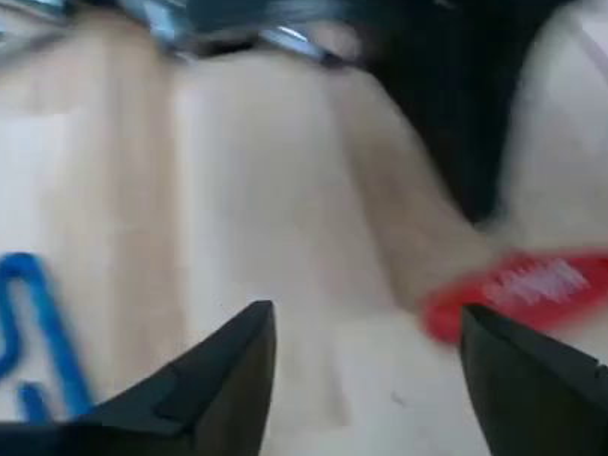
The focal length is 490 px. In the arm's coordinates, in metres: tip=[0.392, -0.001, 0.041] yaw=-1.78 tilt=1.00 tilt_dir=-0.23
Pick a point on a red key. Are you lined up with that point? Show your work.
Red key: pixel (529, 294)
Going straight down, the gripper lands at: (353, 395)
Gap right in the image ≈ 0.060 m
Gap up in the image ≈ 0.034 m
Image right, in the arm's axes = (cos(yaw), sin(yaw)) = (cos(-1.78), sin(-1.78)) = (-0.208, -0.978)
Image up, in the arm's axes = (-sin(yaw), cos(yaw)) = (0.978, -0.208)
Move = gap right × image right + gap up × image up = 0.060 × (-0.208, -0.978) + 0.034 × (0.978, -0.208) = (0.021, -0.066) m
Target = tip + move = (0.392, -0.001) + (0.021, -0.066) = (0.413, -0.067) m
Length of the move = √(0.021² + (-0.066)²) = 0.069 m
Lined up (within 0.02 m)? 0.069 ≥ 0.02, so no
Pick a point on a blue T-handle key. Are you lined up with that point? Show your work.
Blue T-handle key: pixel (12, 333)
Going straight down, the gripper lands at: (353, 395)
Gap right in the image ≈ -0.107 m
Gap up in the image ≈ 0.016 m
Image right, in the arm's axes = (cos(yaw), sin(yaw)) = (cos(-1.78), sin(-1.78)) = (-0.208, -0.978)
Image up, in the arm's axes = (-sin(yaw), cos(yaw)) = (0.978, -0.208)
Move = gap right × image right + gap up × image up = -0.107 × (-0.208, -0.978) + 0.016 × (0.978, -0.208) = (0.038, 0.101) m
Target = tip + move = (0.392, -0.001) + (0.038, 0.101) = (0.430, 0.100) m
Length of the move = √(0.038² + 0.101²) = 0.108 m
Lined up (within 0.02 m)? 0.108 ≥ 0.02, so no
